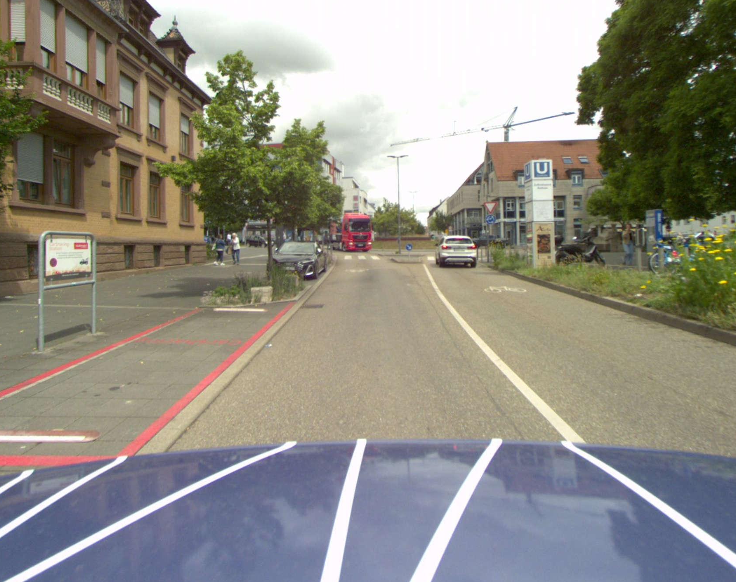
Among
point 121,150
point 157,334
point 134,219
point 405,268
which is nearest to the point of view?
point 157,334

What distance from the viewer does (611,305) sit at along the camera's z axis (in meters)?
8.05

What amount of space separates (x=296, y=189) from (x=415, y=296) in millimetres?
4348

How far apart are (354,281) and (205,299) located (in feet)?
19.4

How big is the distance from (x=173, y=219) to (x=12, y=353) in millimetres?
13532

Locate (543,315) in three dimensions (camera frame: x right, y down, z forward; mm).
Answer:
(3484, 452, 8079)

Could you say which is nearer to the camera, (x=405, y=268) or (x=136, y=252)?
(x=136, y=252)

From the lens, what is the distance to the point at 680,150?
1376 cm

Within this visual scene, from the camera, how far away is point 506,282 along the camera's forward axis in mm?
13713

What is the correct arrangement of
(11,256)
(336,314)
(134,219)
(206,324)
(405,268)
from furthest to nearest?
(405,268) > (134,219) > (11,256) > (336,314) > (206,324)

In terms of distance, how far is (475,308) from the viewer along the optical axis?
30.0 feet

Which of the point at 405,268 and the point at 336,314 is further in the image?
the point at 405,268

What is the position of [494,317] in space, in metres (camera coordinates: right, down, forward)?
(2.53, 0.49, 8.12)

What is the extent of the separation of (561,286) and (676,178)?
7924 mm

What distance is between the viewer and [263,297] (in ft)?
32.1

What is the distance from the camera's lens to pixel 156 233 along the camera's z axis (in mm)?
16796

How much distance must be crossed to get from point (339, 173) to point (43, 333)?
71.6 m

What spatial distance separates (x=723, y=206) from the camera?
13593mm

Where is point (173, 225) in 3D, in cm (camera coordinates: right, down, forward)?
(-901, -307, 1814)

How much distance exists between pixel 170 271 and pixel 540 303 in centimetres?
1532

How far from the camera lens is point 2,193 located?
8.56m

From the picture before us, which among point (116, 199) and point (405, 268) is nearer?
point (116, 199)

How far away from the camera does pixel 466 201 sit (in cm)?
7408
